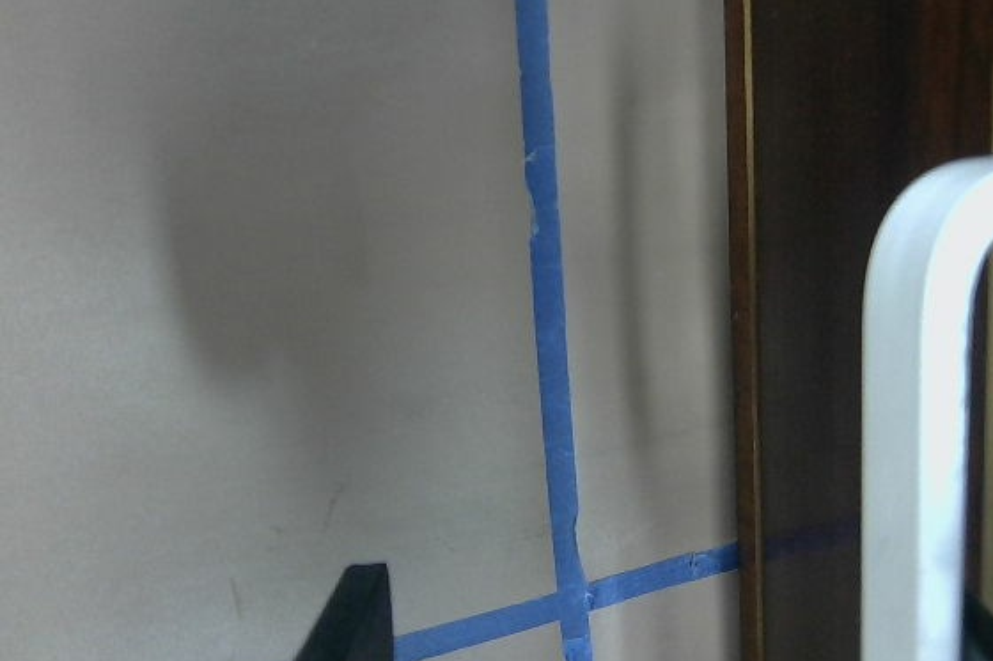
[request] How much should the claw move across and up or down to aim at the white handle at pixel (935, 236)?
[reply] Shift it 4.5cm right and 6.8cm up.
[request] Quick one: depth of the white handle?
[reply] About 13.0cm from the camera.
